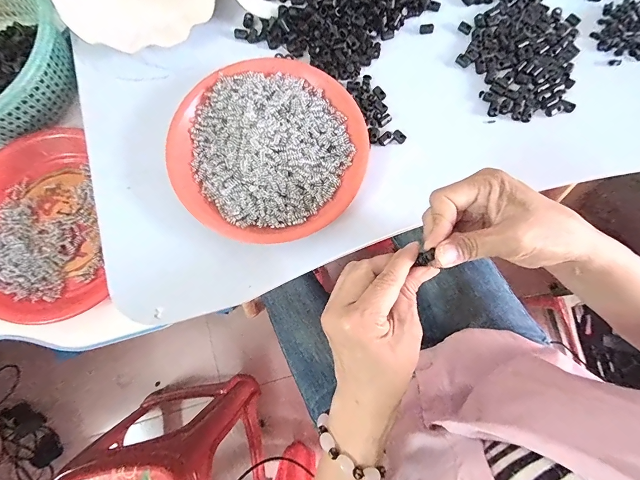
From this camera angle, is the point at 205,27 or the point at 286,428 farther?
the point at 286,428

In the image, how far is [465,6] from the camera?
0.387m

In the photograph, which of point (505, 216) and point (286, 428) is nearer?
point (505, 216)

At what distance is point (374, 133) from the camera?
0.355m

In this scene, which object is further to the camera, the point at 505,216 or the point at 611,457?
the point at 505,216

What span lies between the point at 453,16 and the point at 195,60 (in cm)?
30.5

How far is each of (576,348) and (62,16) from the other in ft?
3.188

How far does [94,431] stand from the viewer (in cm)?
93.9

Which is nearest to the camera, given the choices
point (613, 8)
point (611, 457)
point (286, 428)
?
point (611, 457)

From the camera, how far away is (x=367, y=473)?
239mm

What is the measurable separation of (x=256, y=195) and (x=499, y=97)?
288 millimetres

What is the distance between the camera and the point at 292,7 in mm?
365

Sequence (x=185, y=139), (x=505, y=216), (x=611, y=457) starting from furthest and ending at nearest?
(x=185, y=139) → (x=505, y=216) → (x=611, y=457)

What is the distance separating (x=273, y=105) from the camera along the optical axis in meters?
0.330

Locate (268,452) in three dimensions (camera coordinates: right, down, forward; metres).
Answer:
(-0.135, 0.556, 0.857)

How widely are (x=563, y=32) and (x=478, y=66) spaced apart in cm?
10.2

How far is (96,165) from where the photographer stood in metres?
0.341

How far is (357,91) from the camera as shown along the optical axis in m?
0.367

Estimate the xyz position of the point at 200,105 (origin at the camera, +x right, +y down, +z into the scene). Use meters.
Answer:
(-0.122, -0.139, 0.337)

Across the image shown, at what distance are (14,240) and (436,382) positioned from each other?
0.506 metres

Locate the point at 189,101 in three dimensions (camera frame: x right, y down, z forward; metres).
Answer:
(-0.134, -0.143, 0.338)

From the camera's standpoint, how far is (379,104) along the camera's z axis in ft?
1.181

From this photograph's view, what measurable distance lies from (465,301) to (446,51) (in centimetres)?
31.3
